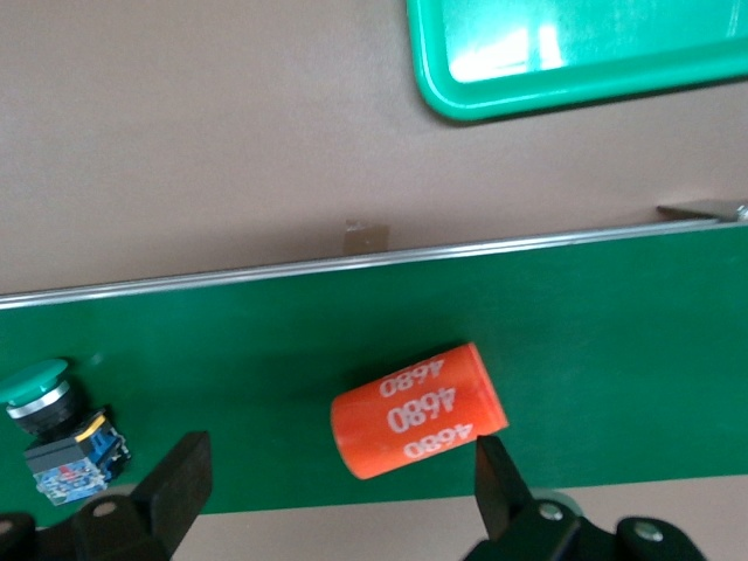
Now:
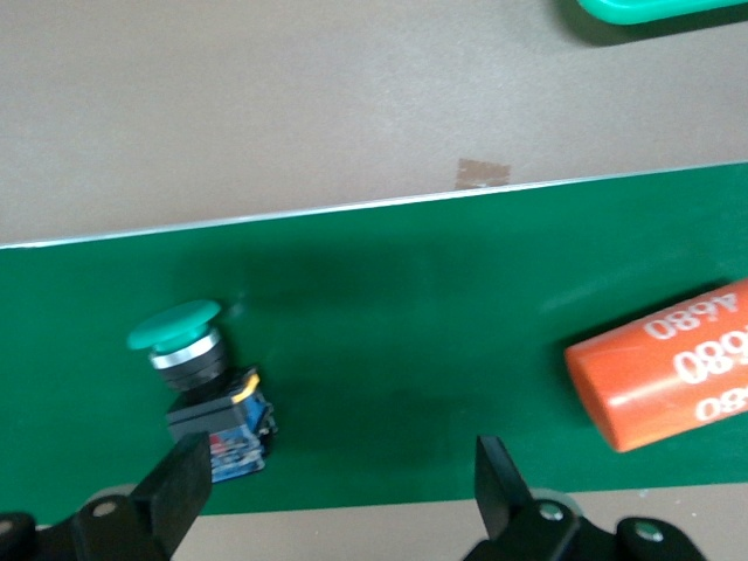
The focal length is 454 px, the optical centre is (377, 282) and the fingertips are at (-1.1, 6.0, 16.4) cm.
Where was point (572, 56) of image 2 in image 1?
[434, 136]
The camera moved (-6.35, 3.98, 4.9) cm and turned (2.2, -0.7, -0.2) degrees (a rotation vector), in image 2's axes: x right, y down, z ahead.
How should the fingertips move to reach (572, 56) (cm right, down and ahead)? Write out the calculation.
In image 1: (434, 136)
Lens distortion: small
With the camera's turn undone = (434, 136) rotated by (-2.2, 0.7, 0.2) degrees = (439, 155)
Disparity in x = 439 - 572 = -133 px
Pixels from centre = 439 - 377 = 62 px
Depth = (focal length * move right - pixels from centre * move ahead) / disparity = (454 * (-6.35) - 62 * 4.9) / (-133) = (-2882.9 - 303.8) / (-133) = -3186.7 / (-133) = 24.0 cm
Right of the camera ~ 10.4 cm
Down from the camera ~ -12.1 cm
From the fingertips = (right, down, depth) - fingertips = (10.4, -12.1, 24.0) - (-1.1, 6.0, 16.4) = (11.5, -18.1, 7.6) cm
Between the fingers? no
